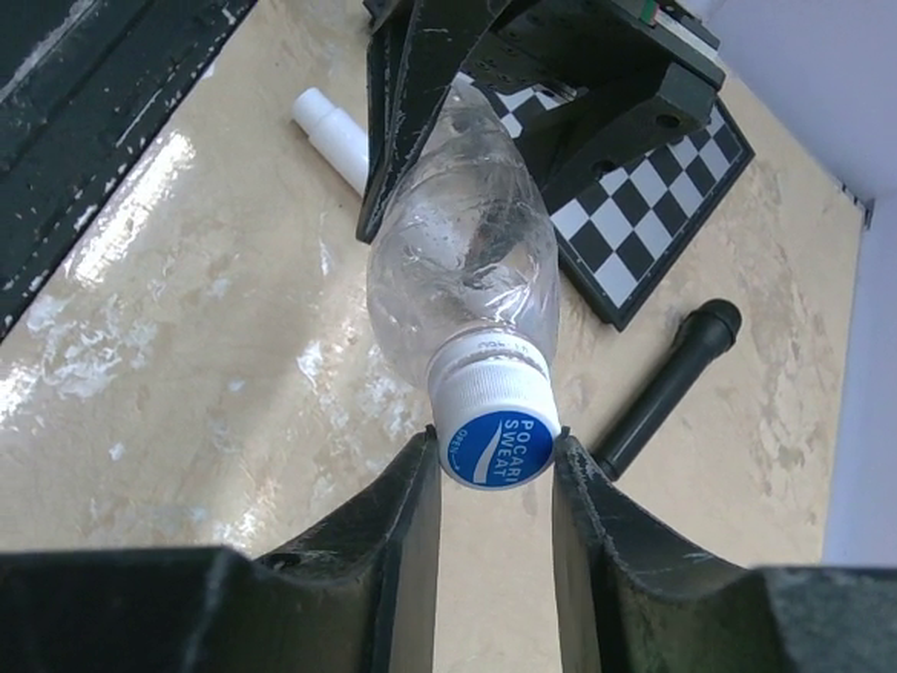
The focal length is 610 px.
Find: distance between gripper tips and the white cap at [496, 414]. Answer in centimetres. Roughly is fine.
2

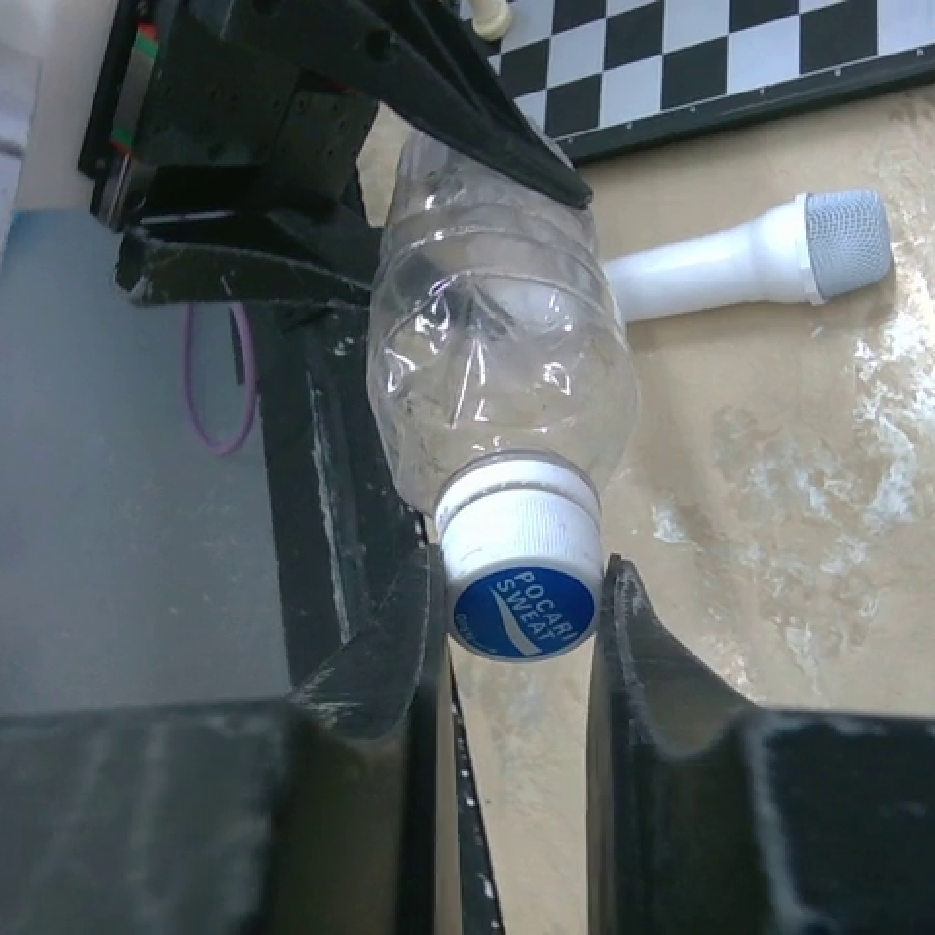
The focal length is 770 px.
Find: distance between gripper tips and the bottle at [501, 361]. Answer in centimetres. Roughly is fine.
4

